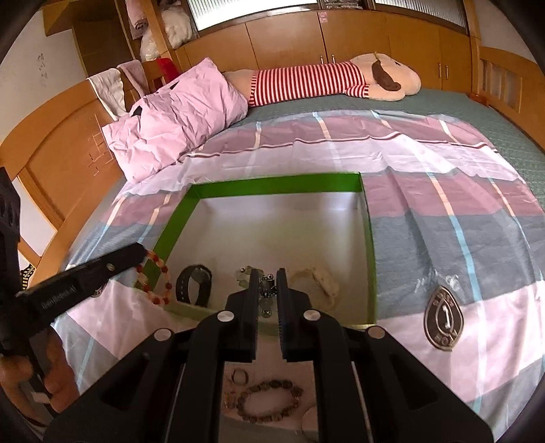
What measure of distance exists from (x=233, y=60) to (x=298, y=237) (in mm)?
1119

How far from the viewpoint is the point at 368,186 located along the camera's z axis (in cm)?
34.1

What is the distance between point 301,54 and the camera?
841 millimetres

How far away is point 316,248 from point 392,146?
33.6 cm

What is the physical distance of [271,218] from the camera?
0.34 meters

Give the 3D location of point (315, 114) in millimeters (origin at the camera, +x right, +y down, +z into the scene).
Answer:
(155, -358, 619)

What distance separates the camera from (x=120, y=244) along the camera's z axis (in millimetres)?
402

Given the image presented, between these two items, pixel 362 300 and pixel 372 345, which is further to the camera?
pixel 362 300

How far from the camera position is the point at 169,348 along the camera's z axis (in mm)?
58

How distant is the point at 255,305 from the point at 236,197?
271 millimetres

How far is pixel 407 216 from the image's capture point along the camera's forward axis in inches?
10.64

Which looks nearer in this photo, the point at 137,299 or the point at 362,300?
the point at 362,300

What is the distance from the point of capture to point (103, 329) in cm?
25.4

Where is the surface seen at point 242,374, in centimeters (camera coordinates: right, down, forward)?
(-3.0, 17.0, 18.9)

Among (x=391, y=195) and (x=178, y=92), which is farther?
(x=178, y=92)

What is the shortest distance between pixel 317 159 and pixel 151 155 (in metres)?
0.52

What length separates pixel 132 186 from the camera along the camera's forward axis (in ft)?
1.90
